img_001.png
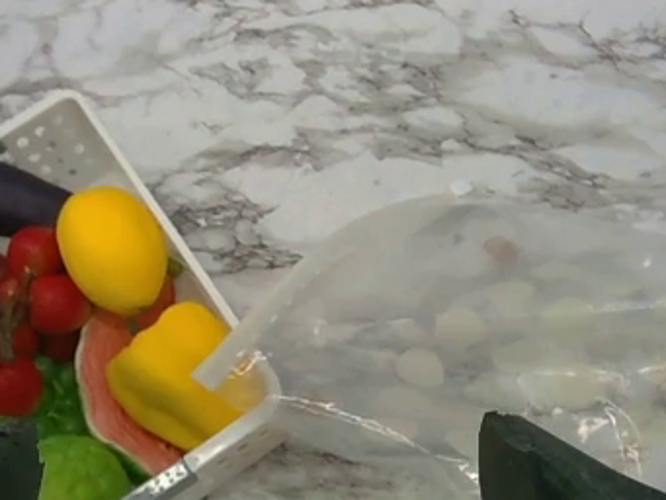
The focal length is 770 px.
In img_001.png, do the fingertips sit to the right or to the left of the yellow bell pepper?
Right.

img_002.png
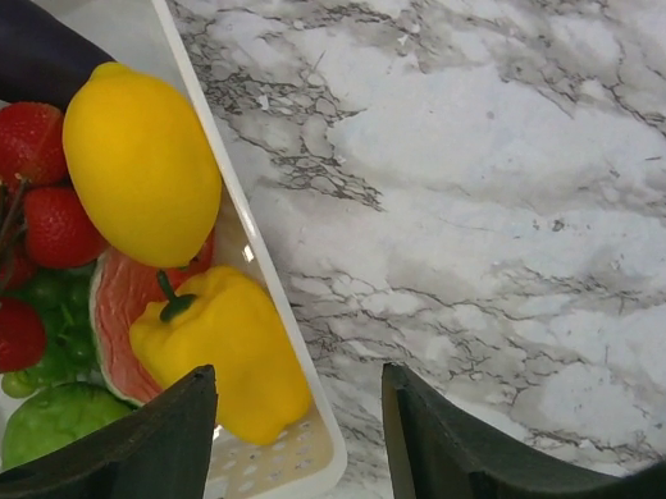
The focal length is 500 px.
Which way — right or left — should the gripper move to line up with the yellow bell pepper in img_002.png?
Left.

